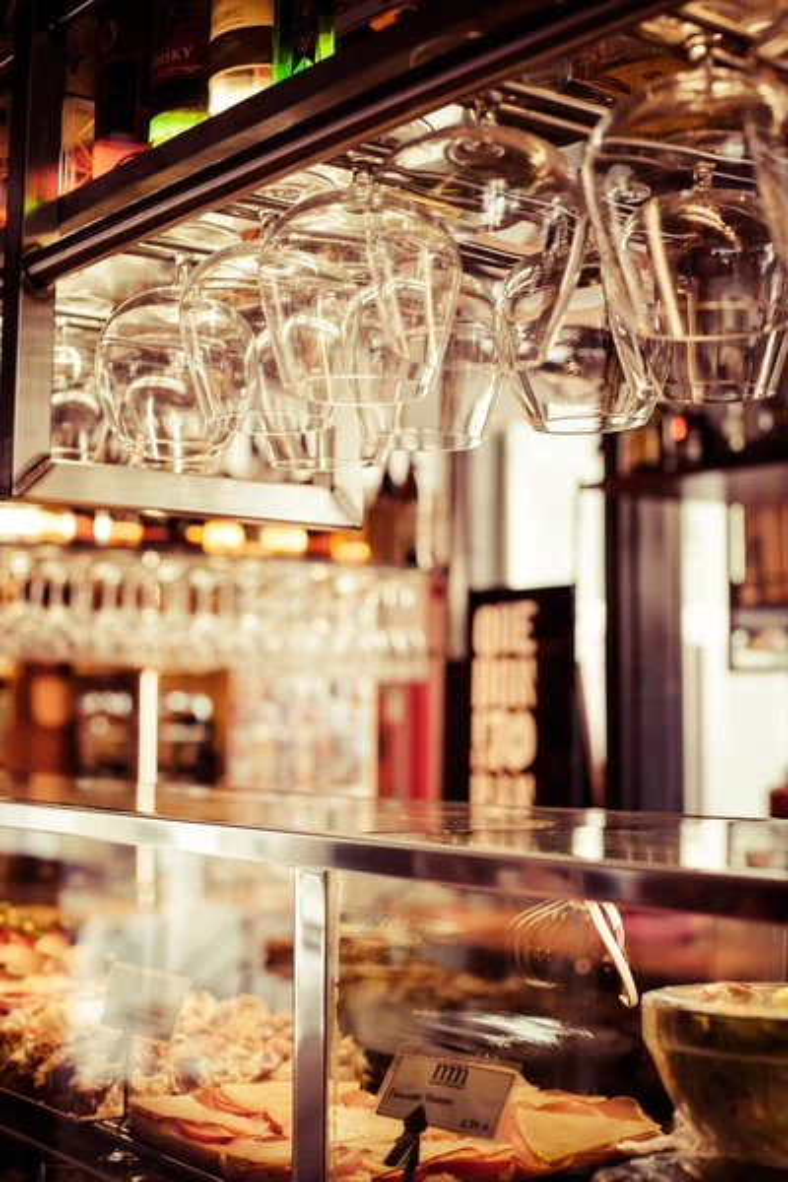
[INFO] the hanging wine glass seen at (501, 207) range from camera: 1.23 meters
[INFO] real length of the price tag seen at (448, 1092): 0.08 meters
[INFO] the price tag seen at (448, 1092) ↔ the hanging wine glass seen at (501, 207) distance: 0.58 meters
